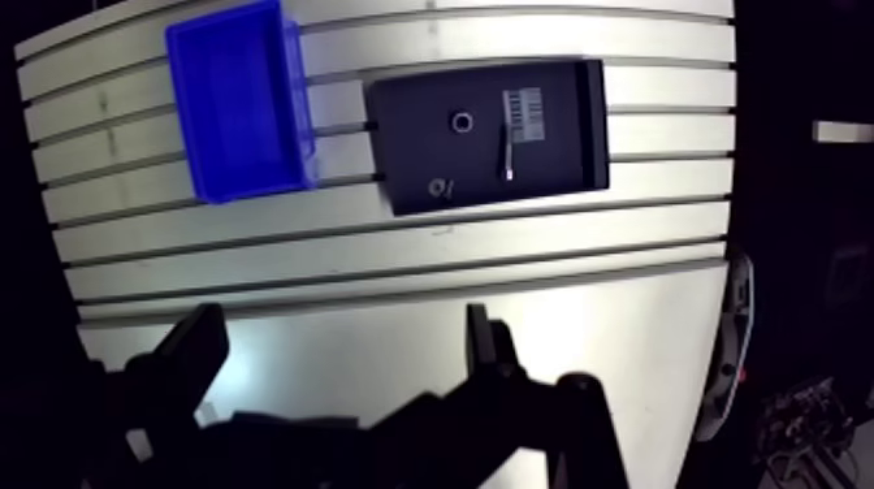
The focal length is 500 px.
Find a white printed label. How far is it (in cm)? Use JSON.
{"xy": [523, 100], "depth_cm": 44.4}
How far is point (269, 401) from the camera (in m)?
0.549
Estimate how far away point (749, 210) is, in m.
1.517
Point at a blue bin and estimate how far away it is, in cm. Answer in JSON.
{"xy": [234, 46], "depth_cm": 41.0}
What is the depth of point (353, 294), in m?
0.517
